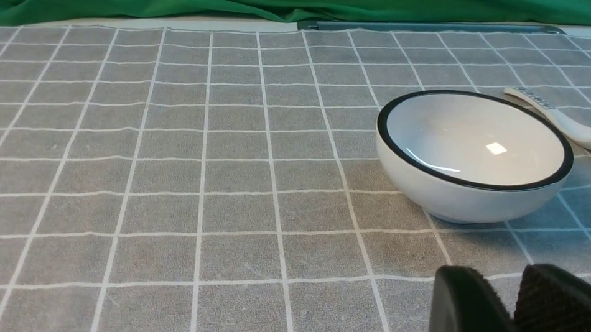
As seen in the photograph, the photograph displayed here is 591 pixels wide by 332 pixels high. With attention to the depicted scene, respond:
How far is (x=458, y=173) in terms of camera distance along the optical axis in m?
0.361

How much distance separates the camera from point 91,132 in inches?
16.53

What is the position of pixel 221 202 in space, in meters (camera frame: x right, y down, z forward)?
(-0.048, 0.024, 0.360)

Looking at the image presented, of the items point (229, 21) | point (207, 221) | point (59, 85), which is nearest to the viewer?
point (207, 221)

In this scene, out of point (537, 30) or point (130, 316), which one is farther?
point (537, 30)

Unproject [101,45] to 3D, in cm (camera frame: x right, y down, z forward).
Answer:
(-19.0, -11.9, 54.8)

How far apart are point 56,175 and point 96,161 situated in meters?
0.028

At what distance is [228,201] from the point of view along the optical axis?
36.2 centimetres

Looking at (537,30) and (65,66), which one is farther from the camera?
(537,30)

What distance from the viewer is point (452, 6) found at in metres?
0.635

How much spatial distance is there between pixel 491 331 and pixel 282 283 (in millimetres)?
221

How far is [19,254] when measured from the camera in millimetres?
314

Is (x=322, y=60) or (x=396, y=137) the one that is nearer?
(x=396, y=137)

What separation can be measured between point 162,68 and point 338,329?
0.321 m

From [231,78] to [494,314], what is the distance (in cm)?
43.1

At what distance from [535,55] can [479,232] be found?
30.3 centimetres

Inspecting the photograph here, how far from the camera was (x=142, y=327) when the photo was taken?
0.278 m

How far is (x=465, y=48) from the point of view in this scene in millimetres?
585

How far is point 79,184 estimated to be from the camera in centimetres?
36.9

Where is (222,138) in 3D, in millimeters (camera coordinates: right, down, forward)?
(-55, -21, 423)

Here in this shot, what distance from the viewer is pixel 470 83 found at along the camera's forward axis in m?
0.521

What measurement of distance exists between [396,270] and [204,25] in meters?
0.384

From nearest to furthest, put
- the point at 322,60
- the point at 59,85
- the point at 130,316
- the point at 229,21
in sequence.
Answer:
the point at 130,316 < the point at 59,85 < the point at 322,60 < the point at 229,21
